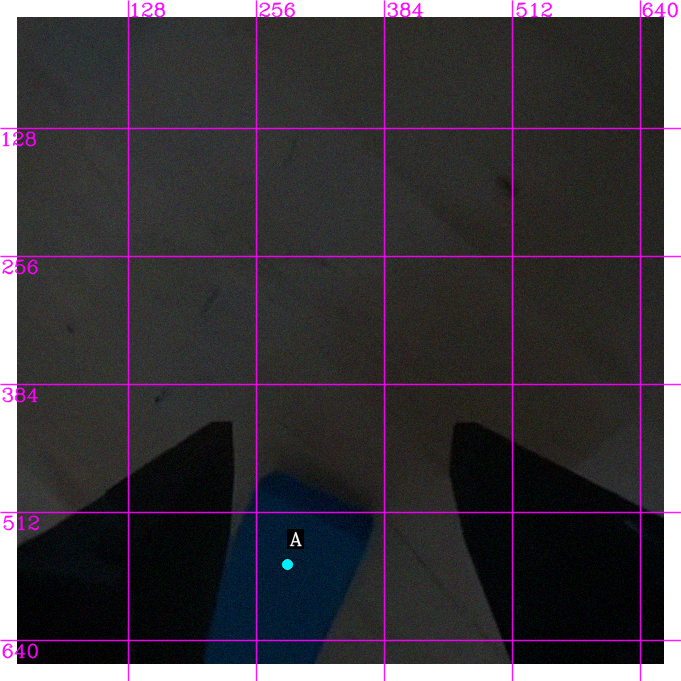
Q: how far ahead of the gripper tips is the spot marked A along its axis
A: 0.6in
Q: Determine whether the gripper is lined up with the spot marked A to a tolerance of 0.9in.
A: no
